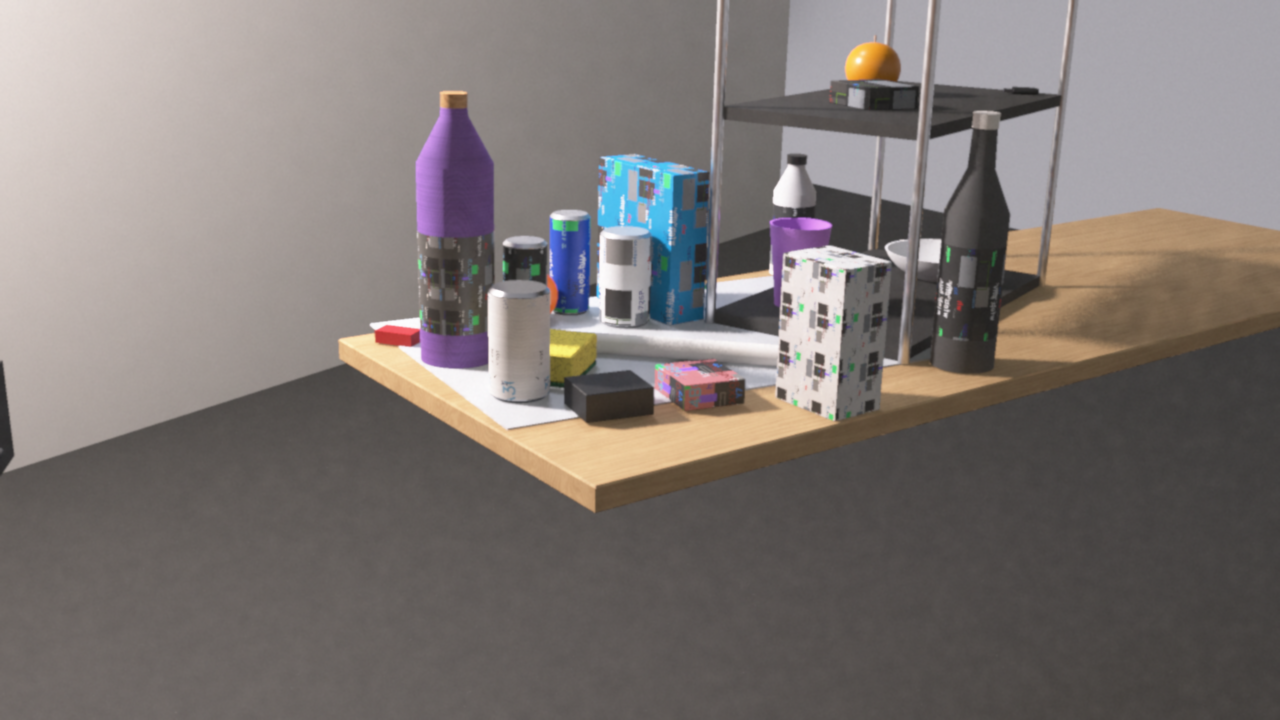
Along its longest axis, the box at (x=699, y=384) measures 0.3 ft.
The z-distance from the camera to the box at (x=699, y=384) is 4.7 ft.
The box at (x=699, y=384) and the can at (x=570, y=260) sit about 1.3 ft from each other.
